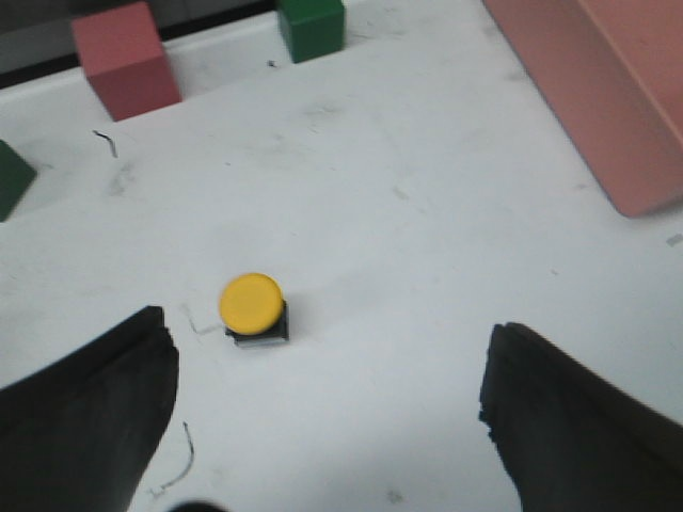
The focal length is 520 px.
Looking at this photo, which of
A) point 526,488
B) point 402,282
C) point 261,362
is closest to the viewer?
point 526,488

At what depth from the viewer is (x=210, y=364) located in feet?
1.210

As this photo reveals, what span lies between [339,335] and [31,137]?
0.307 meters

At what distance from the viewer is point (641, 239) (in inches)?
16.08

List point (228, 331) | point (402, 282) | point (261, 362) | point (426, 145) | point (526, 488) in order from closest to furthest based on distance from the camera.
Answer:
point (526, 488)
point (228, 331)
point (261, 362)
point (402, 282)
point (426, 145)

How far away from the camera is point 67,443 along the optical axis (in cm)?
7.5

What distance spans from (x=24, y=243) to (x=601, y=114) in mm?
446

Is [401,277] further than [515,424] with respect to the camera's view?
Yes

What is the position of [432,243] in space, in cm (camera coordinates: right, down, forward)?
(7.0, 0.9, 40.6)

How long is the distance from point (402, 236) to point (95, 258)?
23.5 centimetres

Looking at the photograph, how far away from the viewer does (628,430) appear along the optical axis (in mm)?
70

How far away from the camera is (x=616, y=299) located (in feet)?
1.280

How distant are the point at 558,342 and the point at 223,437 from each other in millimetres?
242

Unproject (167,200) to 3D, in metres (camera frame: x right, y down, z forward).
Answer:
(-0.140, -0.026, 0.420)

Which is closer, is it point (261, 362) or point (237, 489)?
point (237, 489)

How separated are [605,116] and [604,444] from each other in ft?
1.212

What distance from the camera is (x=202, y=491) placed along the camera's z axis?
0.337 m

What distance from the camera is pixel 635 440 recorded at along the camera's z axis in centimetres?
6.8

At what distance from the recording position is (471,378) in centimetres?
36.6

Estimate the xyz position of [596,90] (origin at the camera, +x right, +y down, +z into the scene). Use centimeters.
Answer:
(18.7, -10.5, 38.8)

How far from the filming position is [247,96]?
0.459m

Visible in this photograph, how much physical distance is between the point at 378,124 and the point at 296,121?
2.78 inches

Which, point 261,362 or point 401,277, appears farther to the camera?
point 401,277
